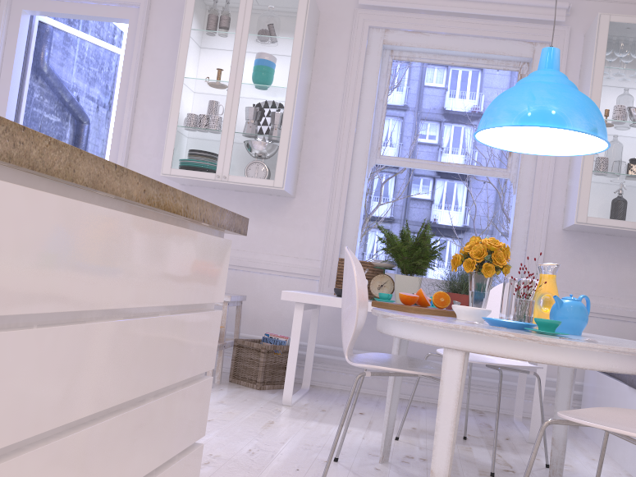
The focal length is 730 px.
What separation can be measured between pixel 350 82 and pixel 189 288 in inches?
148

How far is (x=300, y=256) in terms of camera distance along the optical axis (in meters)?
4.97

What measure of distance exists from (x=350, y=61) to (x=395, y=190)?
3.39 m

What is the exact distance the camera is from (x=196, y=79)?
4752 mm

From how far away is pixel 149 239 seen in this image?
122cm

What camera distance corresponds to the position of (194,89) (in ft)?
15.6

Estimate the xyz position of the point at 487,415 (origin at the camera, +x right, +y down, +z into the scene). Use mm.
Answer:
(1058, 1104, 4514)

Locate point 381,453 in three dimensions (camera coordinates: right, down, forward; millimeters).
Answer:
(258, 875, 2950)

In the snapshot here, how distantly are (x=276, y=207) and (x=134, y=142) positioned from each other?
1.13m

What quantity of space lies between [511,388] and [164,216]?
3855mm

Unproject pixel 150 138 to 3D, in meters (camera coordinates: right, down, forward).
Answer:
(-1.18, -0.71, 5.19)

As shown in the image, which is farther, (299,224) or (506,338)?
(299,224)

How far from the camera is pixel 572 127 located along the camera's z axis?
282 centimetres

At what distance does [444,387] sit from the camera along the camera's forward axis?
2.25 metres

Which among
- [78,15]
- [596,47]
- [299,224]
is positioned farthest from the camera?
[78,15]

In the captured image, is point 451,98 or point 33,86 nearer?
point 451,98

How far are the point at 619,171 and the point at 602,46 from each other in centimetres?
78

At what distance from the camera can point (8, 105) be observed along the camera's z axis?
5.43 meters

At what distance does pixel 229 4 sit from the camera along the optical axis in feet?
15.6

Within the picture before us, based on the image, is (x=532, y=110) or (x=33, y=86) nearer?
(x=532, y=110)

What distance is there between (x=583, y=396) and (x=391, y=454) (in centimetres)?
185

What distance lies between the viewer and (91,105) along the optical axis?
20.2 ft

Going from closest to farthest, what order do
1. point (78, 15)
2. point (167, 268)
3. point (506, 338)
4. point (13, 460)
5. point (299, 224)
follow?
point (13, 460), point (167, 268), point (506, 338), point (299, 224), point (78, 15)
